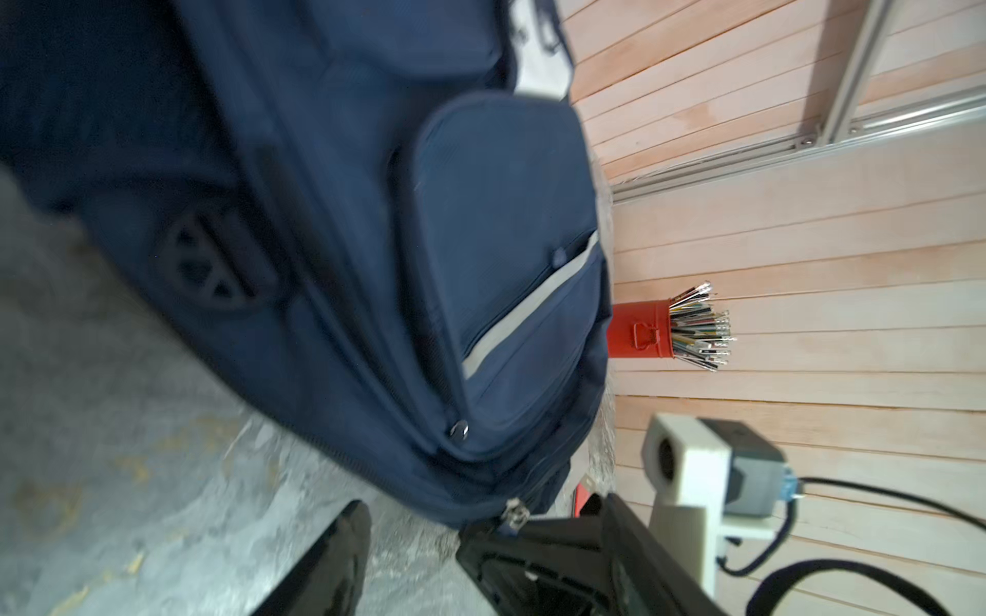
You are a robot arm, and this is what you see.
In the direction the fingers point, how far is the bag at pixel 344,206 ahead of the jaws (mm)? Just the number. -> 59
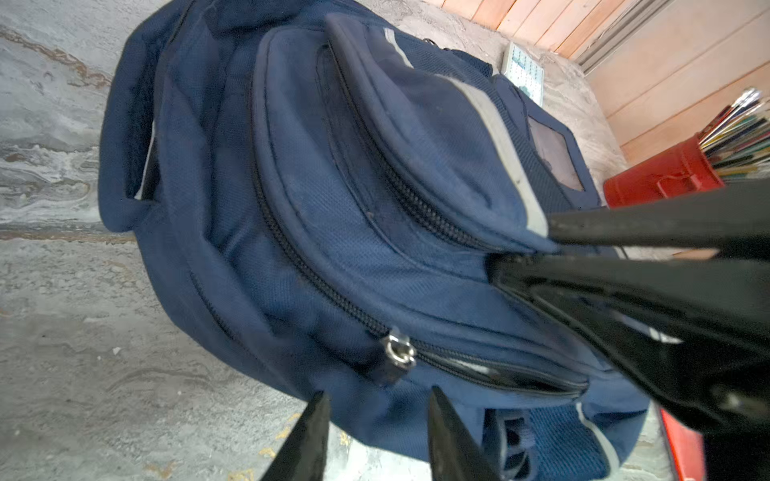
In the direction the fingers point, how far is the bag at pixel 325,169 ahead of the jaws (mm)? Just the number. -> 37
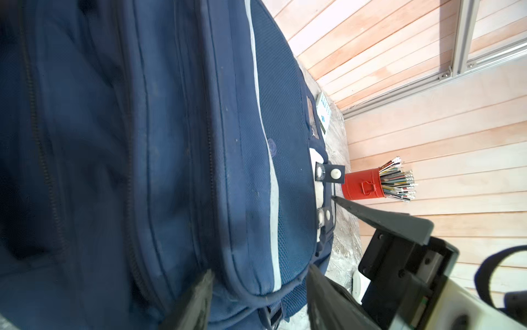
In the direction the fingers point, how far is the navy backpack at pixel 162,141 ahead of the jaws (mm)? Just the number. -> 20
